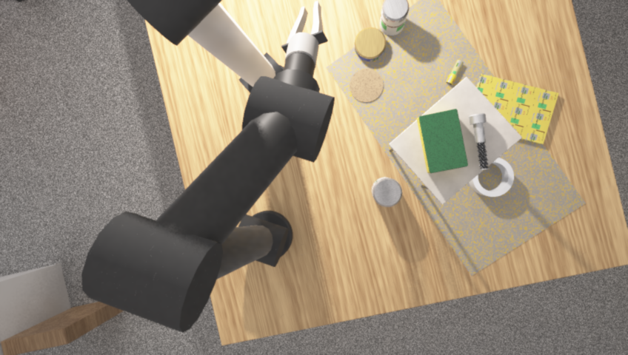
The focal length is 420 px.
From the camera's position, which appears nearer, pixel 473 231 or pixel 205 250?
pixel 205 250

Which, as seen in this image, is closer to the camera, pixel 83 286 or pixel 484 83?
pixel 83 286

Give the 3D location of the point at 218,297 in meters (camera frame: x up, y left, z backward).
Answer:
(-0.350, 0.279, -1.229)

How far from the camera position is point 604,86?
180.8 centimetres

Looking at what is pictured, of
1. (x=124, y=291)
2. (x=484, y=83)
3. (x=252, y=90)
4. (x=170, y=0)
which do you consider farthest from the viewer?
(x=484, y=83)

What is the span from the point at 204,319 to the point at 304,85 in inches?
65.51

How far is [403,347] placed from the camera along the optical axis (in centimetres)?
191.7

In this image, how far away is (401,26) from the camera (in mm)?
1100

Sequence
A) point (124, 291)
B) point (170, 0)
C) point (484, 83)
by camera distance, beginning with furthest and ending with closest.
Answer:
point (484, 83)
point (170, 0)
point (124, 291)

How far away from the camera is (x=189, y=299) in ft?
1.485

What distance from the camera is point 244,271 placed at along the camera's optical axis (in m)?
1.219

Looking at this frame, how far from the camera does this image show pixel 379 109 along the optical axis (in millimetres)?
1169

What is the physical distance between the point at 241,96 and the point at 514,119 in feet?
2.455

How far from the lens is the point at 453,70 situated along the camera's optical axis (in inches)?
44.51

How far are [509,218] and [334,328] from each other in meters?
1.088

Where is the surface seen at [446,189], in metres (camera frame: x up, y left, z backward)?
(-0.025, -0.268, -0.854)

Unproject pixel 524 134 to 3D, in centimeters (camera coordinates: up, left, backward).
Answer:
(11.2, -55.5, -111.5)

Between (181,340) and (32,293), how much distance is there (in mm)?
687

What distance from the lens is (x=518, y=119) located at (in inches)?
43.93

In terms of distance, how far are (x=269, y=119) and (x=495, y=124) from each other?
48.7 centimetres

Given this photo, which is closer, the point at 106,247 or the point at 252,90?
the point at 106,247

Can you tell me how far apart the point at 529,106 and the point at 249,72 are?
738mm

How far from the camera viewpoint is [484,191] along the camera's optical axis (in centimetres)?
109.7
